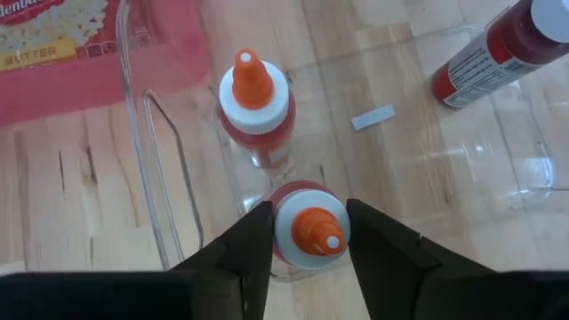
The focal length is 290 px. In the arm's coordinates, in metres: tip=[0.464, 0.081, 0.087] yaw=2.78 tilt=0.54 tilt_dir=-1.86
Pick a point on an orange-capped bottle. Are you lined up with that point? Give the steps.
Orange-capped bottle: pixel (307, 233)
Going straight down, the gripper lands at: (312, 213)
Error right in the picture ≈ -0.003 m
Error up in the picture ≈ -0.006 m
Picture right, in the arm's axes = (cos(yaw), sin(yaw)) = (cos(2.78), sin(2.78)) = (-0.935, 0.354)
Picture up, in the arm's axes = (-sin(yaw), cos(yaw)) = (-0.354, -0.935)
Move = error right * picture right + error up * picture up = -0.003 * (-0.935, 0.354) + (-0.006) * (-0.354, -0.935) = (0.005, 0.005) m
Target = tip + move = (0.464, 0.081) + (0.005, 0.005) = (0.469, 0.086) m
Distance to move = sqrt(0.005^2 + 0.005^2) = 0.007 m
Lined up (within 0.02 m)? 0.007 < 0.02, so yes
